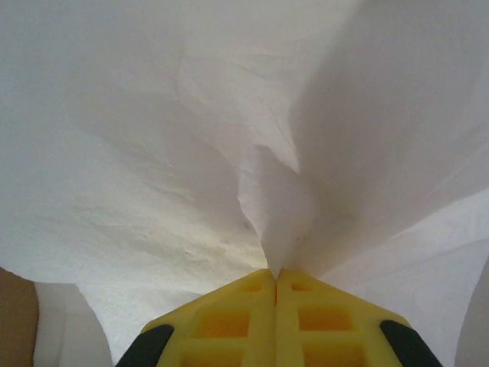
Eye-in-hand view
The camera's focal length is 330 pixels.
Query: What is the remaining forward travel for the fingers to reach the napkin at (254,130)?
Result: ~9.0 cm
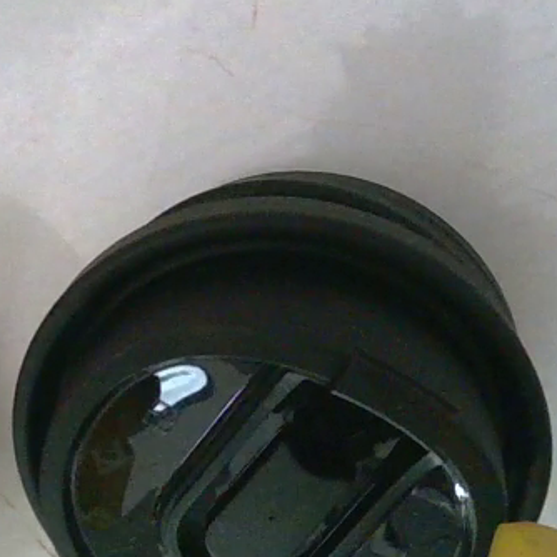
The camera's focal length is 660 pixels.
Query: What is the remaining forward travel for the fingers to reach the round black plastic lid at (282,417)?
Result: ~0.6 cm
